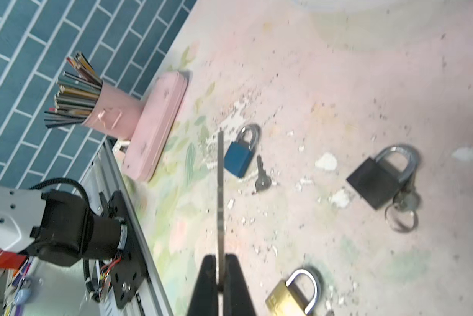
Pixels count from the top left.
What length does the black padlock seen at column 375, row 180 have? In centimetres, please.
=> My estimate is 5.7 cm.
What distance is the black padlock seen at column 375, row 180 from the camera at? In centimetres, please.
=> Roughly 21.2 cm from the viewpoint.
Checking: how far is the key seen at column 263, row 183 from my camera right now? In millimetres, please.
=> Around 297 mm.
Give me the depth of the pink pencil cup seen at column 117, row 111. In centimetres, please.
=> The pink pencil cup seen at column 117, row 111 sits about 50.7 cm away.
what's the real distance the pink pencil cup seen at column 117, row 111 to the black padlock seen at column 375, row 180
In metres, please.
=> I'd say 0.442 m.
